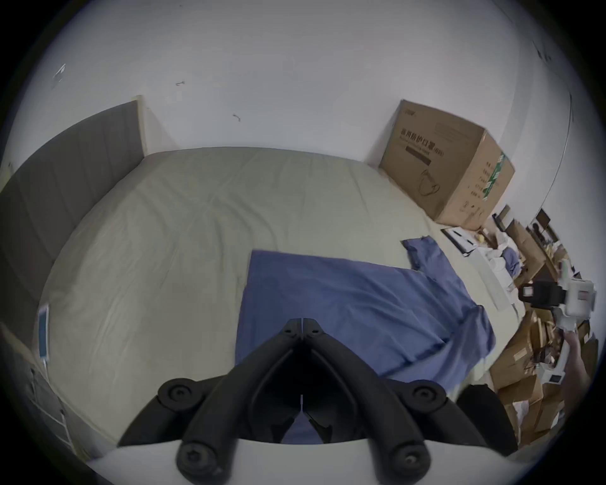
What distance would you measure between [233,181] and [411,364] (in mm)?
694

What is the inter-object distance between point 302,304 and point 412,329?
228mm

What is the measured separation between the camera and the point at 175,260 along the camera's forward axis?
312mm

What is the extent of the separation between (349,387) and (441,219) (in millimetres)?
879

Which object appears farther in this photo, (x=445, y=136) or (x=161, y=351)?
(x=445, y=136)

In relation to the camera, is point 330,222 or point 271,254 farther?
point 330,222

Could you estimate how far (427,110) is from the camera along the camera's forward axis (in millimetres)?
602

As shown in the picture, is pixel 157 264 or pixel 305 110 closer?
pixel 157 264

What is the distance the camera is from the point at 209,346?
222mm

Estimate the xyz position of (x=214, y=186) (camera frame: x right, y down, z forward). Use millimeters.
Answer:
(-291, -186, 525)

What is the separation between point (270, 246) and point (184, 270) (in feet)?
0.62

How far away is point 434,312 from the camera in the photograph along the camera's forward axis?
0.32 meters

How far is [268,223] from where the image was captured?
0.44 metres

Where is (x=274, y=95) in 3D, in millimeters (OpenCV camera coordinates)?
(-149, -755, 703)

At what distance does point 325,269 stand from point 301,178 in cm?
42.1

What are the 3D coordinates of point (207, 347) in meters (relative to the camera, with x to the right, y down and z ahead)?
(-0.148, 0.160, 0.220)

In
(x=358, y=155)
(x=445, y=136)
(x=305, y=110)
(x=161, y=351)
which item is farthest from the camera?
(x=358, y=155)

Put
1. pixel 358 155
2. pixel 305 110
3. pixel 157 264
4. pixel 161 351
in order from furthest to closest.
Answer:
pixel 358 155 > pixel 305 110 > pixel 157 264 > pixel 161 351

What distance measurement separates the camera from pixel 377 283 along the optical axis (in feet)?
1.16

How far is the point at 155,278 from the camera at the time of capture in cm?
27.3

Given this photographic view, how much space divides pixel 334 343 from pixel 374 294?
0.30 metres

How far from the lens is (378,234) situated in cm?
49.5

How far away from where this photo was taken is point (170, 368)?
0.18 metres
